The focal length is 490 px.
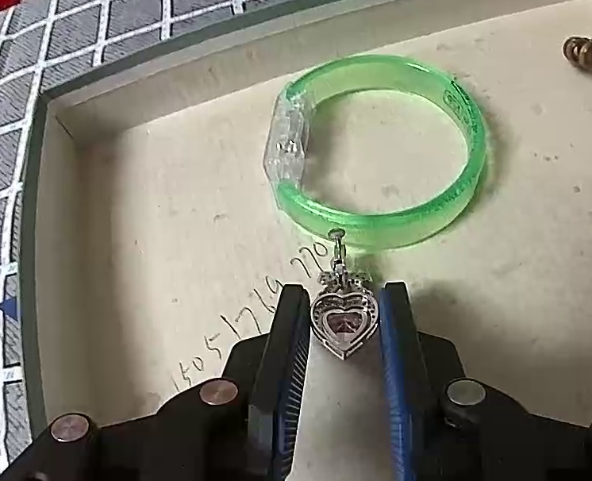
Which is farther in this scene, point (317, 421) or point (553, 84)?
point (553, 84)

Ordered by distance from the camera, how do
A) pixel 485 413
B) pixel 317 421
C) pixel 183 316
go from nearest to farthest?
pixel 485 413 < pixel 317 421 < pixel 183 316

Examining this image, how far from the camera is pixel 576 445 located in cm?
6.3

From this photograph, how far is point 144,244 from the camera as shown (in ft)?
0.542

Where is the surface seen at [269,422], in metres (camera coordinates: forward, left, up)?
(0.073, 0.005, -0.029)

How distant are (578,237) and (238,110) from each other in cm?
13.4

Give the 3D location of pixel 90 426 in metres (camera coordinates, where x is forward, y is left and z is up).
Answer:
(0.070, 0.033, -0.031)

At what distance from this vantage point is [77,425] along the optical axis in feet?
0.230

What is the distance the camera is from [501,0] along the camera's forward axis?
186 millimetres

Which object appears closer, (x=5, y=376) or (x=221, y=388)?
(x=221, y=388)

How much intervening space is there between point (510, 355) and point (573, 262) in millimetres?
37

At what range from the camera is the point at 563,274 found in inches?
5.32

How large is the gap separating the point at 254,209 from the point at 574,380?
0.378 feet

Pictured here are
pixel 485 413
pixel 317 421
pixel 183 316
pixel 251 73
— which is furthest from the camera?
pixel 251 73

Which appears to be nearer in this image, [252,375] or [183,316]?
[252,375]

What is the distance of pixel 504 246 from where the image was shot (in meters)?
0.143

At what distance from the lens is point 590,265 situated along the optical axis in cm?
13.4

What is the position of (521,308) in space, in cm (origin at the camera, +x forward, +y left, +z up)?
(13.4, -6.6, -2.2)

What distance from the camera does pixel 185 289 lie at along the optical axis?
15.5 cm

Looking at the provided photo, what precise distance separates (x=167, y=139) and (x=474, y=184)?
11.7 cm

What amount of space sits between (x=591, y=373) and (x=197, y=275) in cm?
12.5

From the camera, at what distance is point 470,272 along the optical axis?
141 millimetres

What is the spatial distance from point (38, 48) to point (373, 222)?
0.761 feet
